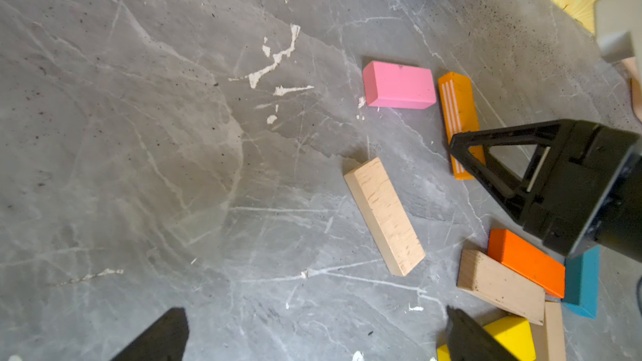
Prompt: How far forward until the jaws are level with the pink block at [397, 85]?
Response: 0.148 metres ahead.

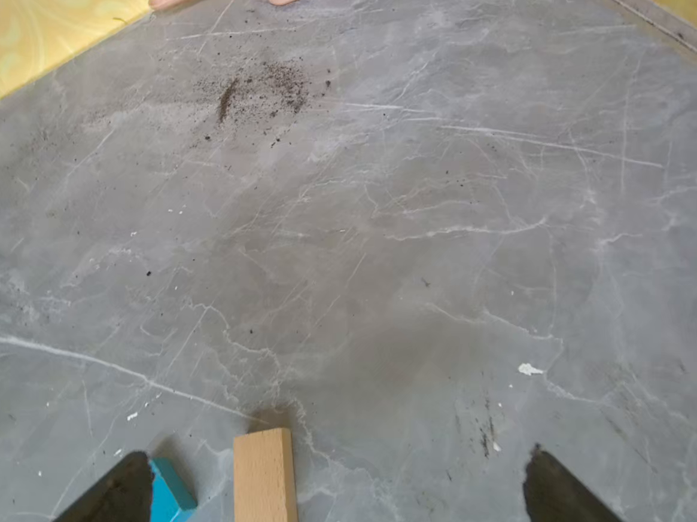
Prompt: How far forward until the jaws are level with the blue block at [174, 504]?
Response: 0.055 metres ahead.

